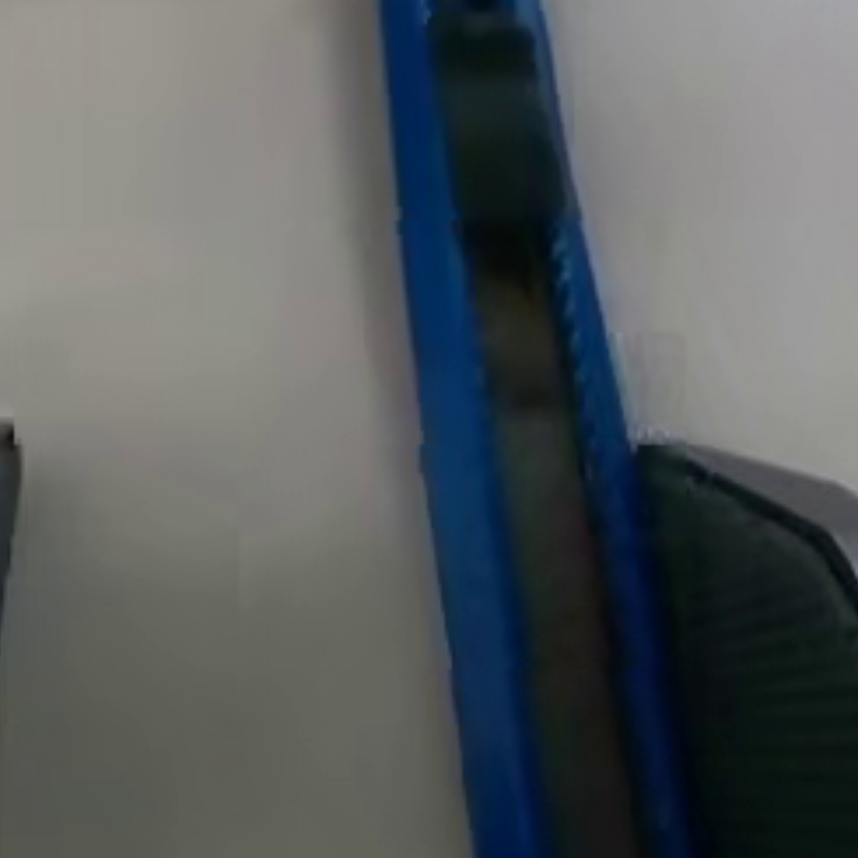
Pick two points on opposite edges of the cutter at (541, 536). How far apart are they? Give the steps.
Actual size ≈ 1.5 cm
Opposite edges: (434, 556), (644, 518)
Apparent size = √((644 - 434)² + (556 - 518)²) = 213 px
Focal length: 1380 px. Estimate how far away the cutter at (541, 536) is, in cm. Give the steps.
Depth = focal length · actual size / apparent size = 1380 · 1.5 / 213 = 9.7 cm
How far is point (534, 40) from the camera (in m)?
0.114
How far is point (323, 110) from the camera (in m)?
0.117
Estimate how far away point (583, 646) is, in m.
0.094
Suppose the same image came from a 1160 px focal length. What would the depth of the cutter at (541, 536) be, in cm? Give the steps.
Depth = focal length · actual size / apparent size = 1160 · 1.5 / 213 = 8.2 cm
